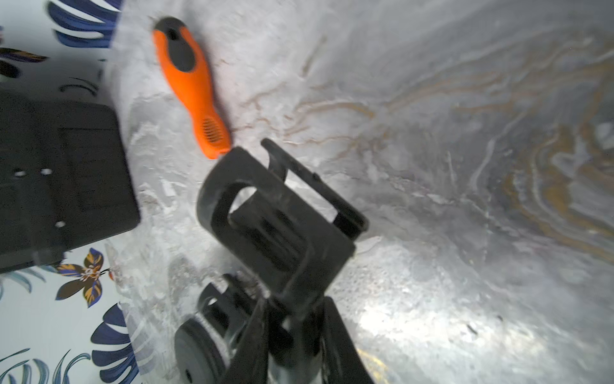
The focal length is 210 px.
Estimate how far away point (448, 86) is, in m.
0.09
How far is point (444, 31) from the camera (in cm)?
8.9
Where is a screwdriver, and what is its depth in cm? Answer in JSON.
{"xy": [180, 53], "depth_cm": 16.2}
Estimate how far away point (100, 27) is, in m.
0.33
